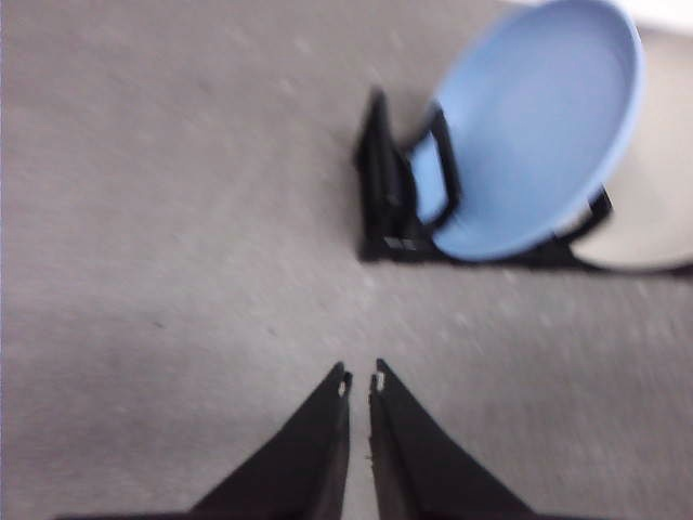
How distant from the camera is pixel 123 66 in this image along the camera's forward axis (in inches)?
17.81

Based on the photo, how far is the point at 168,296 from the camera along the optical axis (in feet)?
1.12

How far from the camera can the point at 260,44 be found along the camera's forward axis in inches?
20.27

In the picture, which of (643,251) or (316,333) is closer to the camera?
(316,333)

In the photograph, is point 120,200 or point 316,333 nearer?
point 316,333

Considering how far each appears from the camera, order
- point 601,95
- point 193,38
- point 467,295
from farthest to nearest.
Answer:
point 193,38 > point 467,295 > point 601,95

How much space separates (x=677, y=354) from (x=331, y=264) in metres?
0.29

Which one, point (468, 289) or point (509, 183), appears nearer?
point (509, 183)

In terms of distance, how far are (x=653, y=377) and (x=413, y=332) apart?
0.647 ft

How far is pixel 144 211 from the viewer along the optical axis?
0.37 meters

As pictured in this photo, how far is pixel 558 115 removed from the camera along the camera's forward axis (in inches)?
13.80

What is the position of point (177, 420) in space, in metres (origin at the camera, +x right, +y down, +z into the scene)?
(-0.111, 0.097, 0.298)

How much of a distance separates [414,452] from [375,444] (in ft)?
0.09

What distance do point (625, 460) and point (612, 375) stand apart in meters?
0.06

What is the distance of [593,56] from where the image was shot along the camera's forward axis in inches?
12.92

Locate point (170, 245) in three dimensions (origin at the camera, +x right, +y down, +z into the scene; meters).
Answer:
(-0.140, -0.010, 0.362)

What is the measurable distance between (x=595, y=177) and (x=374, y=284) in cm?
17.3

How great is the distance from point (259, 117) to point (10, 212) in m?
0.21

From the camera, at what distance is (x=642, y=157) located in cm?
41.2

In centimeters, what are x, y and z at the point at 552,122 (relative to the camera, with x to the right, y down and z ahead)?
(13.7, -9.7, 35.3)

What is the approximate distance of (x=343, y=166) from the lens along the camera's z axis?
0.45m

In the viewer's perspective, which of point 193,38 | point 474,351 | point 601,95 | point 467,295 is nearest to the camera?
point 601,95

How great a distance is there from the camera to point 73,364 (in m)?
0.30
